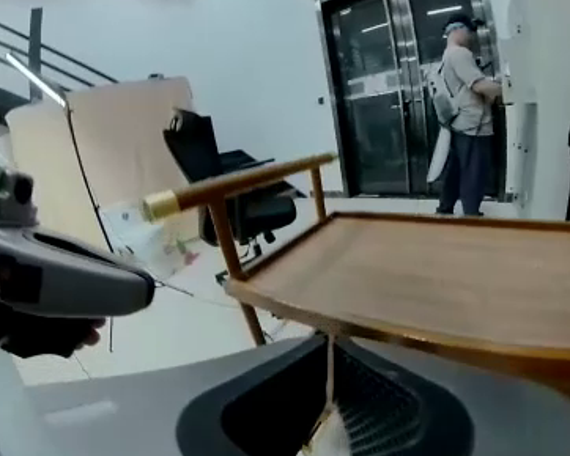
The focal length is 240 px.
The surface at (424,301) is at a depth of 0.21 metres.
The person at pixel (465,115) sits 1.17 metres from the camera.
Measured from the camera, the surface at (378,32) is 2.05 metres away.
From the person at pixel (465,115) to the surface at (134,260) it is 2.68 metres.
